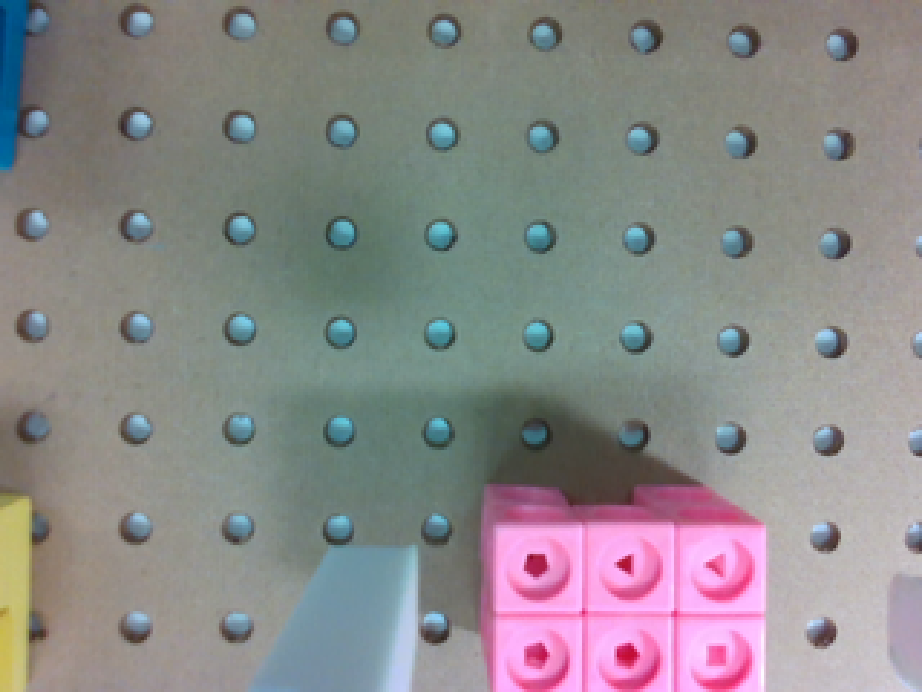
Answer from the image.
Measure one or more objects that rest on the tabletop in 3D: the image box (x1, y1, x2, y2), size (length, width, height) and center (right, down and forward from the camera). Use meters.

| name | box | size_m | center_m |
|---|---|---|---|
| pink plastic block | [634, 487, 766, 614] | [0.025, 0.022, 0.040] | [0.053, 0.045, 0.211] |
| pink plastic block | [481, 505, 582, 614] | [0.021, 0.020, 0.042] | [0.015, 0.046, 0.209] |

